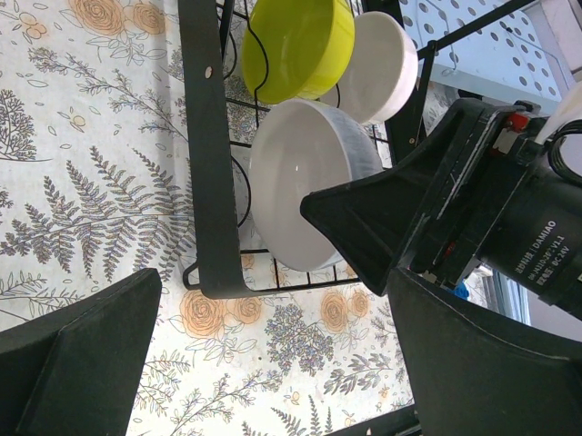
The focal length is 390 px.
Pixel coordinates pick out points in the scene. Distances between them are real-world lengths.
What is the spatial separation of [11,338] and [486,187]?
0.586 feet

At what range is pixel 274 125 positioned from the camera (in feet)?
0.949

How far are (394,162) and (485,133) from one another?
0.332m

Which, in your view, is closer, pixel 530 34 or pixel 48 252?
pixel 48 252

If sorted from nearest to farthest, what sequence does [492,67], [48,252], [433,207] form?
1. [433,207]
2. [48,252]
3. [492,67]

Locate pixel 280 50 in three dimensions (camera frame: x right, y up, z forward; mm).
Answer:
(-10, 153, 357)

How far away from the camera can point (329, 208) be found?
0.230m

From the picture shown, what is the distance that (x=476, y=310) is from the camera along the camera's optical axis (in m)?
0.099

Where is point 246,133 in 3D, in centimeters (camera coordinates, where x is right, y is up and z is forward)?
(-4.1, 7.8, 35.9)

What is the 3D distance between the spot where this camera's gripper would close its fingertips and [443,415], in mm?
73

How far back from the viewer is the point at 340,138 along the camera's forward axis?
9.01 inches

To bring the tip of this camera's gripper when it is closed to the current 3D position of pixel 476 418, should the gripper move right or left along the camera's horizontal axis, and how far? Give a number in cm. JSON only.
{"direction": "right", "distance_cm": 4.6}

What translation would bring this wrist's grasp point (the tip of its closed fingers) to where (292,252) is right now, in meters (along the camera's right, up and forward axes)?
(0.006, -0.005, 0.138)

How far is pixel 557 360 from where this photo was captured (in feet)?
0.200

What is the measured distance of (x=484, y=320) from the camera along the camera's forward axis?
9.2cm

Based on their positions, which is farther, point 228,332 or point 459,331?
point 228,332

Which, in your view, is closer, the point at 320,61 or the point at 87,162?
the point at 87,162

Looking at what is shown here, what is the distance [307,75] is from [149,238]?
171mm

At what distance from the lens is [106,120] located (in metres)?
0.273

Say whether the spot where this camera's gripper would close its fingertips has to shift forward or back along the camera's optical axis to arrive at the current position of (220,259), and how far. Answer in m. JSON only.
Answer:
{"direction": "forward", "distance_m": 0.098}

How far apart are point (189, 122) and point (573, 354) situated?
0.880 feet

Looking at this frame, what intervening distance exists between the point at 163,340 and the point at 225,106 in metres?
0.164

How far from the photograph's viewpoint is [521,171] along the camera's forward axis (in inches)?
6.45

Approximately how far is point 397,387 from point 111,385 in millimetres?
395

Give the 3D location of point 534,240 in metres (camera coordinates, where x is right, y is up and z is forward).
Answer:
(0.109, -0.010, 0.177)

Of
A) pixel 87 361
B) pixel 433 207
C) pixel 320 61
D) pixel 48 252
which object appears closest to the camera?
pixel 87 361

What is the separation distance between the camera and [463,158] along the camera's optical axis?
0.158 m
